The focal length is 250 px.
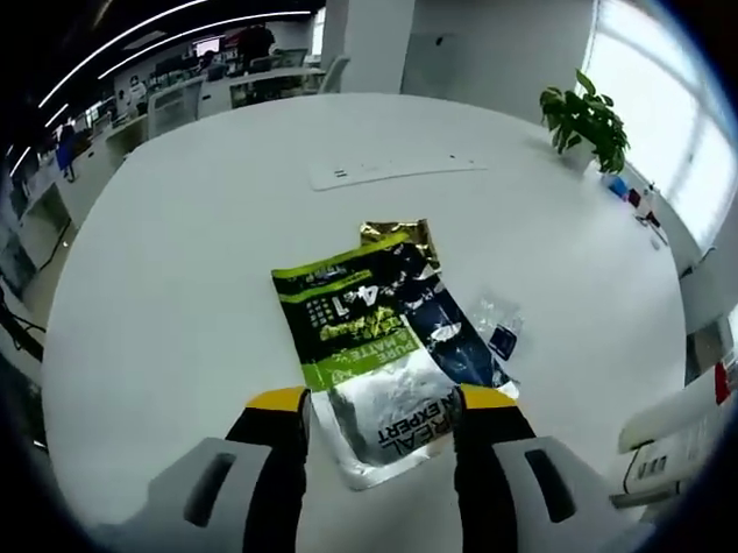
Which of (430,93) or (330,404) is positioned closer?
(330,404)

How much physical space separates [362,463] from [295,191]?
0.853ft

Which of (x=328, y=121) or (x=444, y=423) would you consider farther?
(x=328, y=121)

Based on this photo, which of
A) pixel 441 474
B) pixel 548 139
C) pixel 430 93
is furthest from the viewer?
pixel 430 93

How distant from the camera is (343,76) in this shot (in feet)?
6.311

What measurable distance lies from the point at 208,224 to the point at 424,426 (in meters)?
0.262

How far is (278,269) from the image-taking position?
182 millimetres

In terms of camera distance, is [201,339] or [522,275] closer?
[201,339]

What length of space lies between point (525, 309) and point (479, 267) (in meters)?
0.058

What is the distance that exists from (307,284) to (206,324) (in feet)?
0.277

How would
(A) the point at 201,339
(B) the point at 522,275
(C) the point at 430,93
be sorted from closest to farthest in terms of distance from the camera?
1. (A) the point at 201,339
2. (B) the point at 522,275
3. (C) the point at 430,93

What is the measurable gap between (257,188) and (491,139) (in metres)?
0.572

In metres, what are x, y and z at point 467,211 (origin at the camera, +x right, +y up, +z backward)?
(0.114, 0.076, -0.263)

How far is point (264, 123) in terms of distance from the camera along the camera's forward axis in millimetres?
425

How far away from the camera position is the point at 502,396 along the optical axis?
8.5 centimetres

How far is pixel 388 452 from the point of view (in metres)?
0.112

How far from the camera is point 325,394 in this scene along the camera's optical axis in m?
0.131

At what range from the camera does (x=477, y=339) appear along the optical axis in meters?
0.155

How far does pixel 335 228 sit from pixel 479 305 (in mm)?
141

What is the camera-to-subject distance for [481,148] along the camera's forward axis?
43.1 centimetres

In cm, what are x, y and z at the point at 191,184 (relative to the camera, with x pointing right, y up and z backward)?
(-25.2, 13.0, -26.5)

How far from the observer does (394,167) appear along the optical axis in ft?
1.023

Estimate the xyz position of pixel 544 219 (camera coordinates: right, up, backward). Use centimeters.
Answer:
(25.2, 8.3, -28.4)
